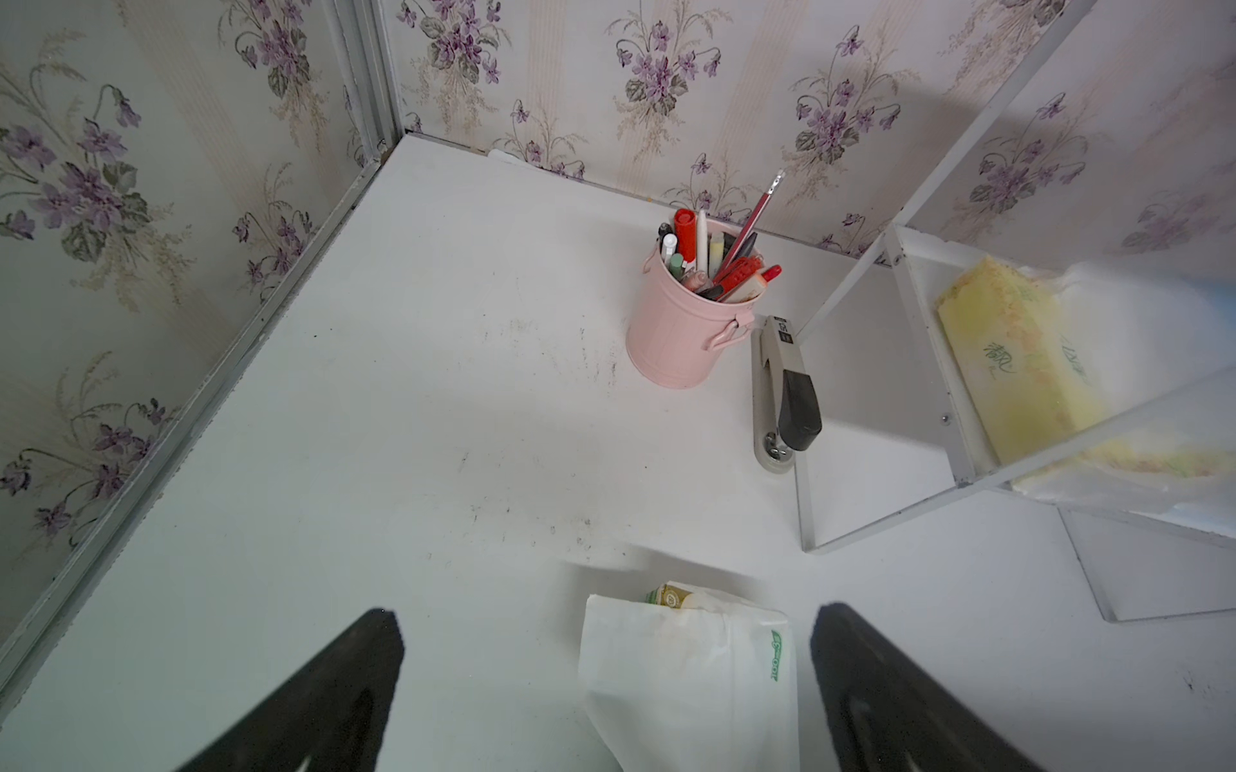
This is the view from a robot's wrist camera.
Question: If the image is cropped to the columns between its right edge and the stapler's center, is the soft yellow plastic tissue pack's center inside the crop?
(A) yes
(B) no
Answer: (A) yes

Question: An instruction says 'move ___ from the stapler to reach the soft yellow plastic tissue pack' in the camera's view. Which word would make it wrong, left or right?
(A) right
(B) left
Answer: (B) left

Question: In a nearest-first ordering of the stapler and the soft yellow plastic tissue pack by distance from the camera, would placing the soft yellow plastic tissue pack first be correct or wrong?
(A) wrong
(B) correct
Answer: (B) correct

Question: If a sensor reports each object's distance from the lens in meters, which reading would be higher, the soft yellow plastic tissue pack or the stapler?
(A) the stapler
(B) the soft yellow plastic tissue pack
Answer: (A) the stapler

